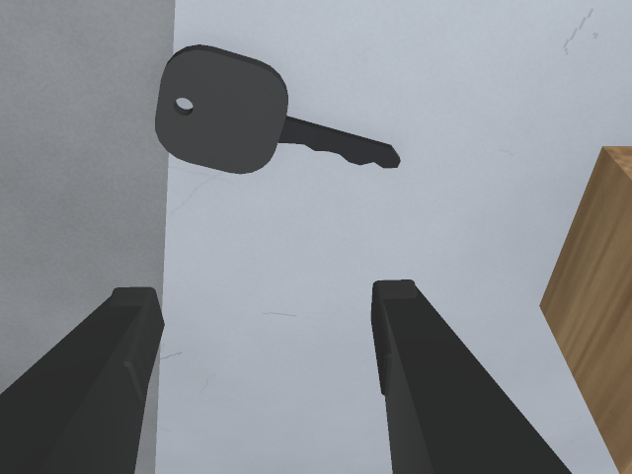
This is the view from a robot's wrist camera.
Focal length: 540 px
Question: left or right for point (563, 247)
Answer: right

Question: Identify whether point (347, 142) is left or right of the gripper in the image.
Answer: right

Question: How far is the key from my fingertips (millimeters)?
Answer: 43

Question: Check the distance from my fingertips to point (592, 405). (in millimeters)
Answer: 88

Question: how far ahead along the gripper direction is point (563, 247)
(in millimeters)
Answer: 43

